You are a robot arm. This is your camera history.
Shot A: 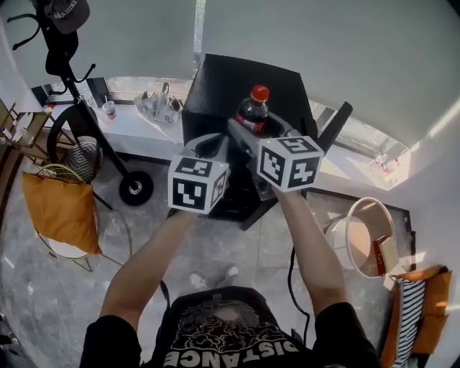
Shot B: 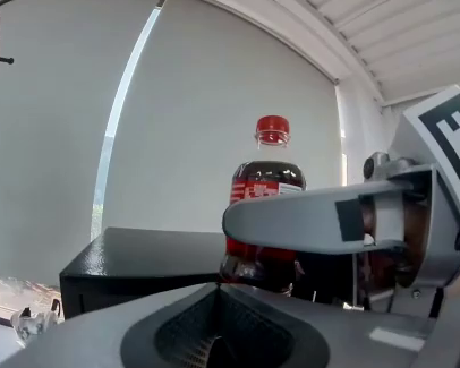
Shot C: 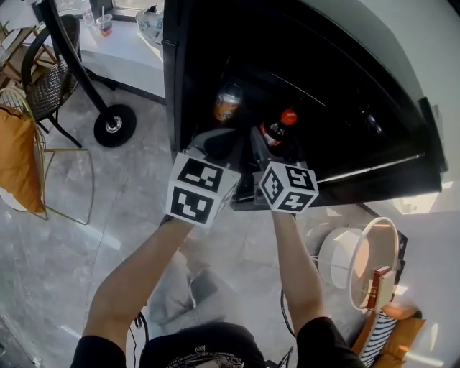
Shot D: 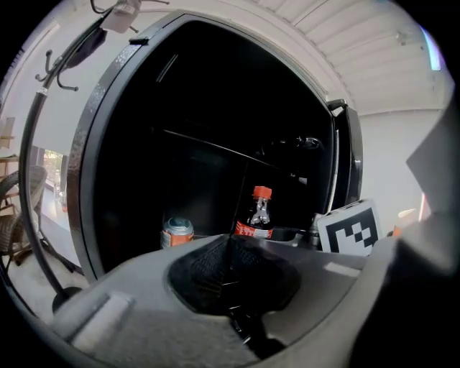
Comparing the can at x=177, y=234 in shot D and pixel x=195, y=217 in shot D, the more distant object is pixel x=195, y=217 in shot D.
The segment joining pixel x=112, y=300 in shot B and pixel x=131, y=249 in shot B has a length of 4.6 inches.
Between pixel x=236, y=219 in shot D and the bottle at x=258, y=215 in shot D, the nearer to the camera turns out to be the bottle at x=258, y=215 in shot D.
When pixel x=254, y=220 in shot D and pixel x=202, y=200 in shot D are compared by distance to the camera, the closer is pixel x=254, y=220 in shot D.
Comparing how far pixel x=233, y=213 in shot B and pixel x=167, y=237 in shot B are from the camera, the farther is pixel x=167, y=237 in shot B.
